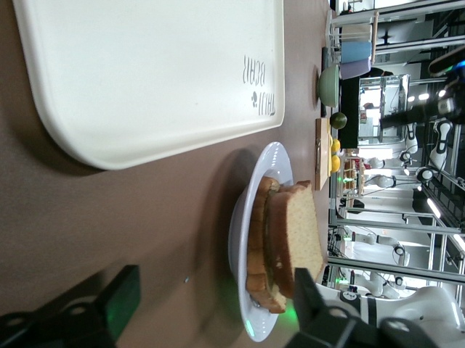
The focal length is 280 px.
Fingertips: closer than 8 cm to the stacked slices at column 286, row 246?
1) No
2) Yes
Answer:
1)
